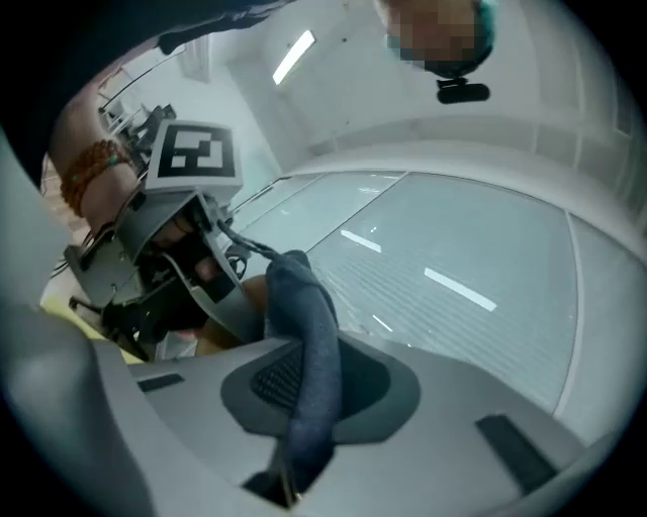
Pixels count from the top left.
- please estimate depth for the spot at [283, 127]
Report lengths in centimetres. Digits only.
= 281.4
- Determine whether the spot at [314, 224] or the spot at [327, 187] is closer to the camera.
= spot at [314, 224]
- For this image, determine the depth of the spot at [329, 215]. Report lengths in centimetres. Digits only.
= 94.8
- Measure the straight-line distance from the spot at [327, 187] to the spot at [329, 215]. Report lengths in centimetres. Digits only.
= 57.3
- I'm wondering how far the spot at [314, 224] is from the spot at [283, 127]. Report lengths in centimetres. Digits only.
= 341.3
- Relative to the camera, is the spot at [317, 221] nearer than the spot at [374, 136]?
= yes
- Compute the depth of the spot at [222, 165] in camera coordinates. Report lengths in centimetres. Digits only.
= 9.1
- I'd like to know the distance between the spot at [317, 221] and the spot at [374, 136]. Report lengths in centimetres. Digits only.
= 204.0
